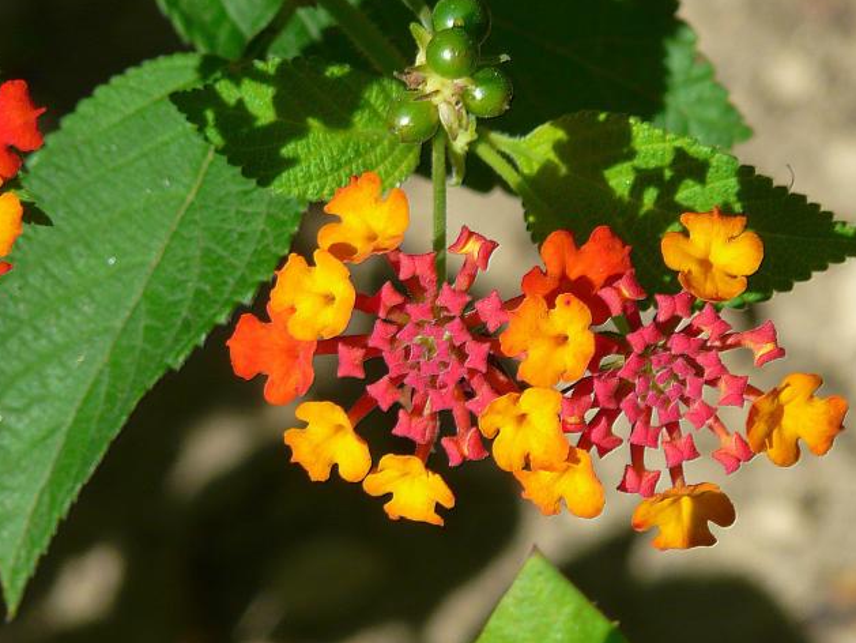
Input: Give me the depth of the green berry cluster @ (451,75). Use centimeters.
Output: around 18.6 cm
Input: Tell me the distance between the camera and the green leaf @ (105,296). Use centimeters.
Output: around 21.5 cm
Input: Is the surface at (282,495) less than 40 cm from the camera? Write 1 for yes and 0 for no.
Output: 1
Input: Is it the case that the surface at (574,66) is closer to the camera than the surface at (843,243)? Write 1 for yes and 0 for no.
Output: 0
Input: Please estimate how far the green berry cluster @ (451,75) lies from the green stem @ (440,202). Use centimeters.
Output: around 1.3 cm
Input: Need depth of the green stem @ (440,202) from the camera. Use centimeters.
Output: around 19.1 cm
Input: How much distance separates the camera from the surface at (169,194) in centimeters?
Output: around 21.7 cm
